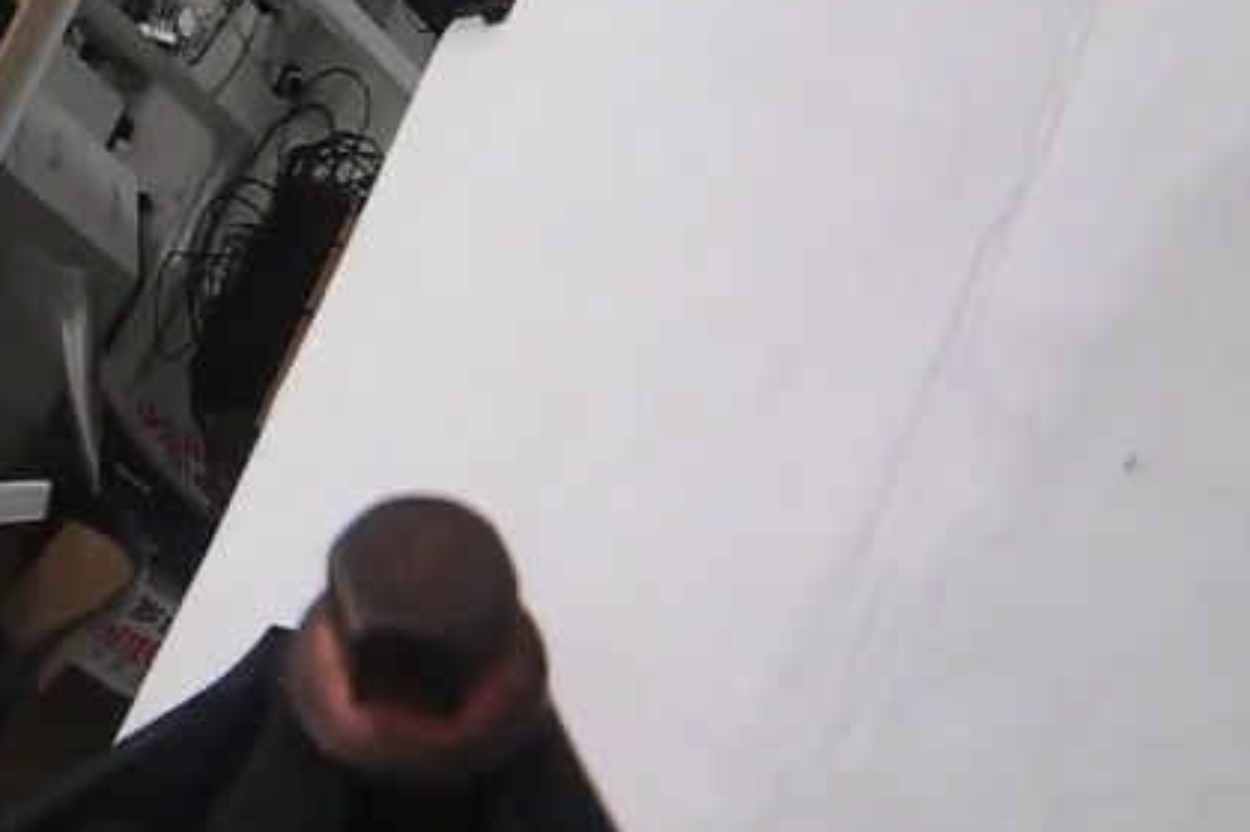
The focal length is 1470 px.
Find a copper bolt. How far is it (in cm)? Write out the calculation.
Location: (416, 672)
Opposite edges: (417, 499), (417, 776)
Size in pixels = 776 - 499 = 277 px
True size ≈ 1.7 cm
Depth = focal length × true size / size in pixels = 1470 × 1.7 / 277 = 9.0 cm
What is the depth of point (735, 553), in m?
0.42
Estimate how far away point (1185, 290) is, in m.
0.35
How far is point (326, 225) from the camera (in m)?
1.45
